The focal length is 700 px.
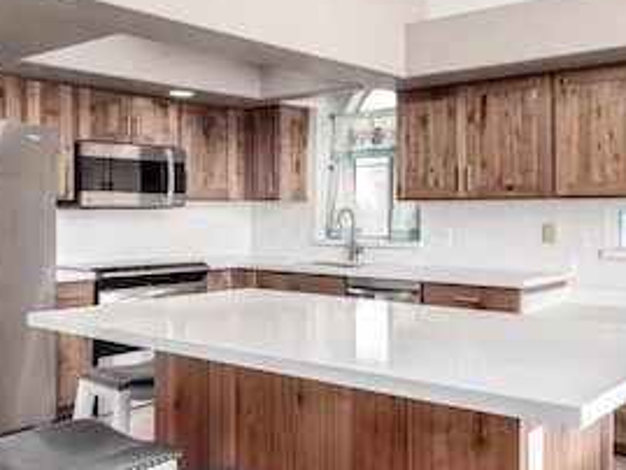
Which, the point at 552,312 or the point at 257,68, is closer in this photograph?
the point at 552,312

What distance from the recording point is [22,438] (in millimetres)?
2281

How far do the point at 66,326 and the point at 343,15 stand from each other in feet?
7.19

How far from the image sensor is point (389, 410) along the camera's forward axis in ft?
6.37

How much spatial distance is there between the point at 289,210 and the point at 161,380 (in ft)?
11.5

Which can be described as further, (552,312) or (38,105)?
(38,105)

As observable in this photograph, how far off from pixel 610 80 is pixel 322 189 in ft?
8.94

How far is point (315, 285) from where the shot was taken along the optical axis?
192 inches

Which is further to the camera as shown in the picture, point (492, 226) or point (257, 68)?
point (257, 68)

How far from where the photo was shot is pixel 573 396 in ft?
4.27

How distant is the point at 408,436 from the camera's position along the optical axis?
6.24 feet

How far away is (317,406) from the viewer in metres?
2.12

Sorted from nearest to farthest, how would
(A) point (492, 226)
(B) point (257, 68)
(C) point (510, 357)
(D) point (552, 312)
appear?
(C) point (510, 357), (D) point (552, 312), (A) point (492, 226), (B) point (257, 68)

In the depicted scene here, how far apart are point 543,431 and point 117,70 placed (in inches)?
147

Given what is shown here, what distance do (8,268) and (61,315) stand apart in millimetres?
1971

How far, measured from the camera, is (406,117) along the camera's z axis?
14.8 feet

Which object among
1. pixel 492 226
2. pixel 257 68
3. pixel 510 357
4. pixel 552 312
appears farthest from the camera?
pixel 257 68

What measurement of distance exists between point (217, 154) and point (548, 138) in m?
2.85

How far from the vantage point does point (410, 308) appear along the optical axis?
2.58m

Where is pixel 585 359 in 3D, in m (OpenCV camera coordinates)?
(0.66, 0.31, 1.62)

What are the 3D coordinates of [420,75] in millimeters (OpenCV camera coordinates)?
(647, -950, 4092)

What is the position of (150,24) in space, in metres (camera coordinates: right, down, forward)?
(-0.66, -0.90, 3.15)

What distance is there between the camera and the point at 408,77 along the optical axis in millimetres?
4151
